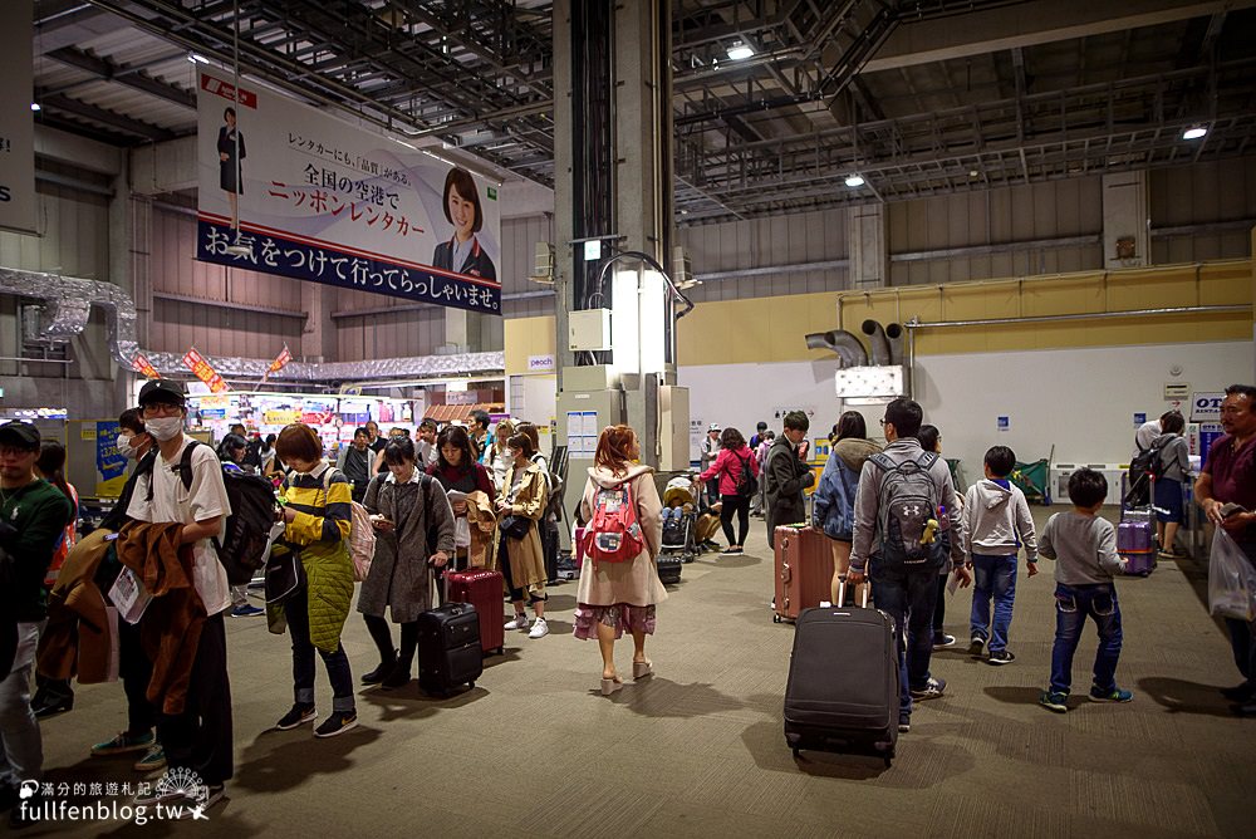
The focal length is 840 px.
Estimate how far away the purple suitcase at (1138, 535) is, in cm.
732.4
